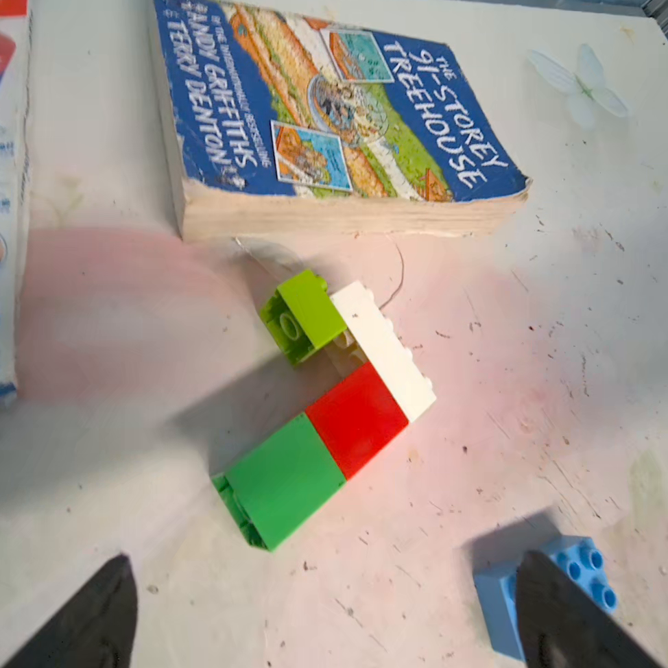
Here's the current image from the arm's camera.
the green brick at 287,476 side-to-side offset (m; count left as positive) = 0.015
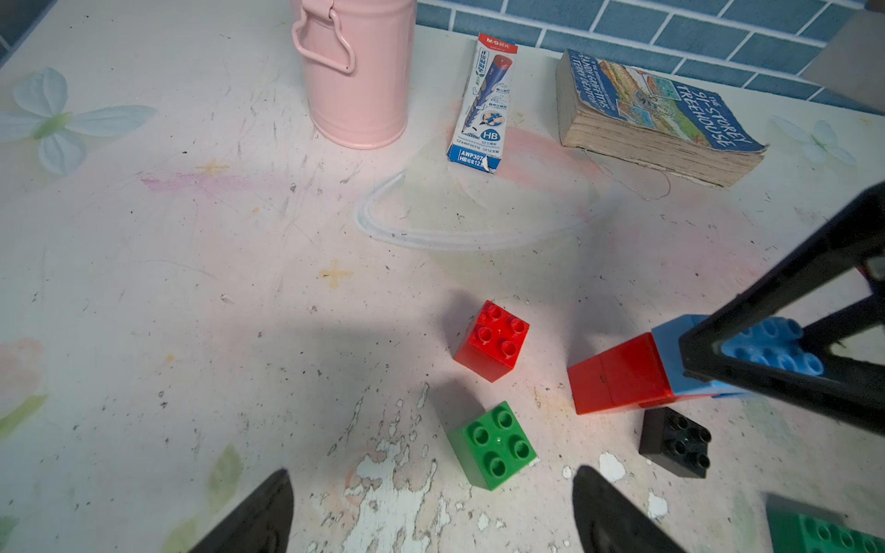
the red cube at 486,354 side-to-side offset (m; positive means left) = -0.033
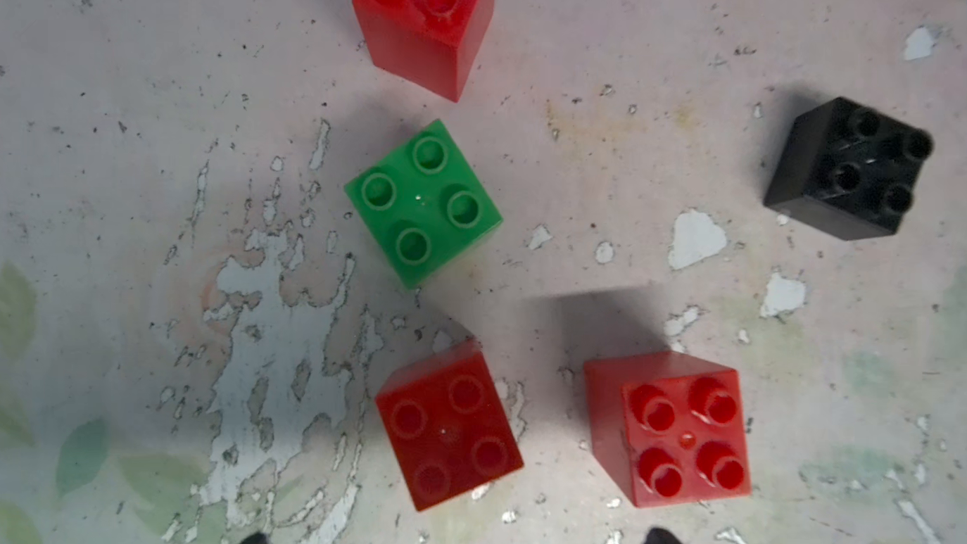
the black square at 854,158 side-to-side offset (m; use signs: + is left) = -0.121
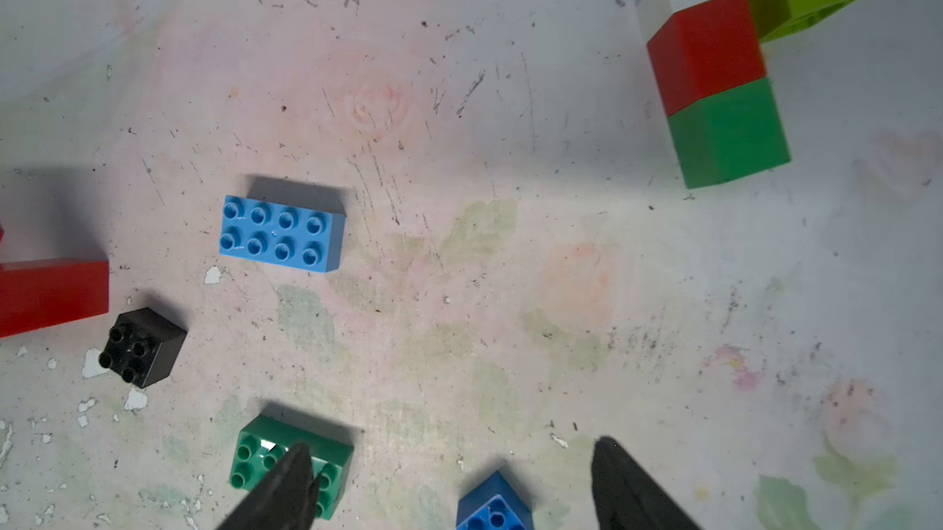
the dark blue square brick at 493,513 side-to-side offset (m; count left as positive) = -0.026
